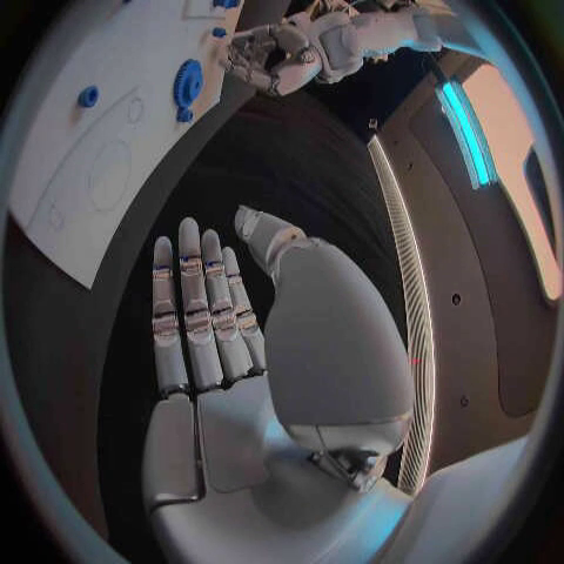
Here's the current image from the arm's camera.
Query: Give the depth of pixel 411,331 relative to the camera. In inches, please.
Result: 46.2 inches
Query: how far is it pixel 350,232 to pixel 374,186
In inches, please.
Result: 43.3 inches
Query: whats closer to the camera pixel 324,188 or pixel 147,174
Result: pixel 147,174
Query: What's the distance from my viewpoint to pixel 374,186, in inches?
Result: 65.4 inches
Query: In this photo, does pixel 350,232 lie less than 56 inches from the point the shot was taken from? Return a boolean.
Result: true
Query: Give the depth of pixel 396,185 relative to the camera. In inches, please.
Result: 63.1 inches
